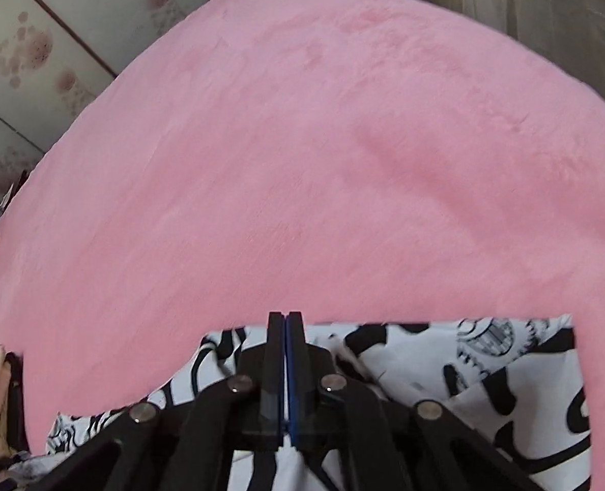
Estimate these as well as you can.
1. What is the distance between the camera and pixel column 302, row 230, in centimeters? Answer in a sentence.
The estimated depth of pixel column 302, row 230 from the camera is 26.8 cm.
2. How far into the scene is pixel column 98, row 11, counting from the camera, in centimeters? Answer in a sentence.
In camera coordinates, pixel column 98, row 11 has a depth of 104.4 cm.
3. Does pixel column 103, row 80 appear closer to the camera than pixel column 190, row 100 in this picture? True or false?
False
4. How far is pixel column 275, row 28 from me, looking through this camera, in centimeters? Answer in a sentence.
The range from the camera to pixel column 275, row 28 is 47.9 cm.
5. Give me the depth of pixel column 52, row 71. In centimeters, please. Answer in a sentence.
Pixel column 52, row 71 has a depth from the camera of 113.8 cm.
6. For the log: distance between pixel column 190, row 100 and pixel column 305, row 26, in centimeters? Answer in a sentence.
The vector from pixel column 190, row 100 to pixel column 305, row 26 has a length of 23.9 cm.
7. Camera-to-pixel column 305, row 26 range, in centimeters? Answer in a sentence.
The distance between the camera and pixel column 305, row 26 comes out to 43.2 cm.
